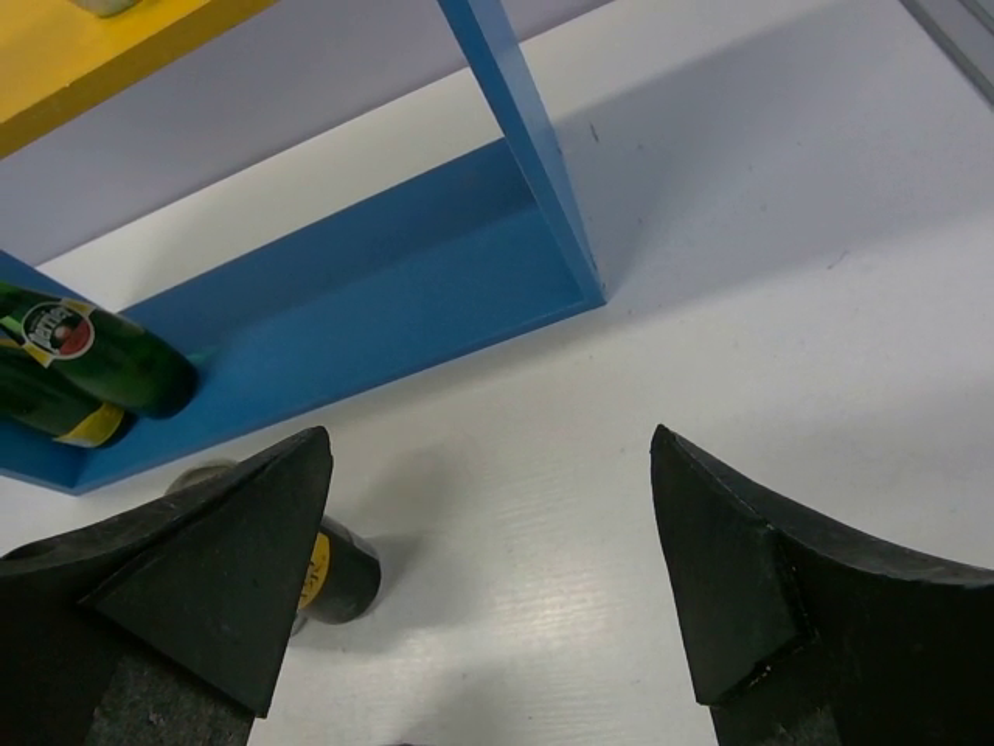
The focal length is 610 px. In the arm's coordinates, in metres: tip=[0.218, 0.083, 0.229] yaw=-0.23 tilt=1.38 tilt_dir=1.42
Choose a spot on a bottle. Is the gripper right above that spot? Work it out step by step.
Bottle: pixel (104, 353)
Spot straight below the gripper: (659, 584)
Gap right in the image ≈ -0.386 m
Gap up in the image ≈ 0.172 m
Image right, in the arm's axes = (cos(yaw), sin(yaw)) = (cos(-0.23), sin(-0.23)) = (0.974, -0.228)
Image up, in the arm's axes = (-sin(yaw), cos(yaw)) = (0.228, 0.974)
Move = gap right × image right + gap up × image up = -0.386 × (0.974, -0.228) + 0.172 × (0.228, 0.974) = (-0.337, 0.256) m
New position = tip + move = (0.218, 0.083) + (-0.337, 0.256) = (-0.119, 0.339) m
Distance to move = √((-0.337)² + 0.256²) = 0.423 m
Lined up (within 0.02 m)? 0.423 ≥ 0.02, so no
